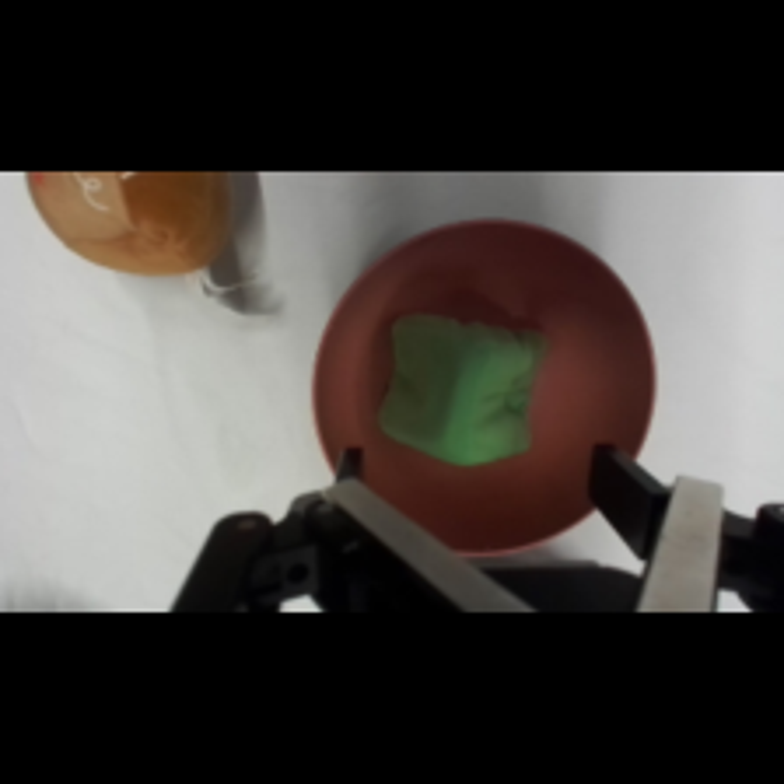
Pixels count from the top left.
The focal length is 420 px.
Can the hand, opened 40 mm, get around the green triangle? (yes/no)

no

Between the pink bowl at pixel (603, 334) and the green triangle at pixel (460, 393), what's the distance in millimeters? Tell me briefly.

Approximately 84 mm.

